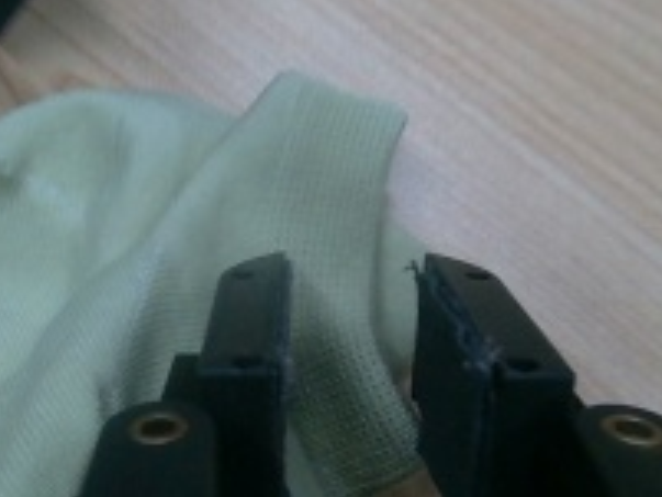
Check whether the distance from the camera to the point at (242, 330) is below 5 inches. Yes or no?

yes

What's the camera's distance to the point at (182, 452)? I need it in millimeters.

~62 millimeters

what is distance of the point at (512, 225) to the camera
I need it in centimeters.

~13.2 centimeters

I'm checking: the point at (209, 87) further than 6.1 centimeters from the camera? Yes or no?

yes

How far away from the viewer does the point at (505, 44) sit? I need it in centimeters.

~15.1 centimeters

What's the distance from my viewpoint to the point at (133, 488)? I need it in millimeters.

~57 millimeters

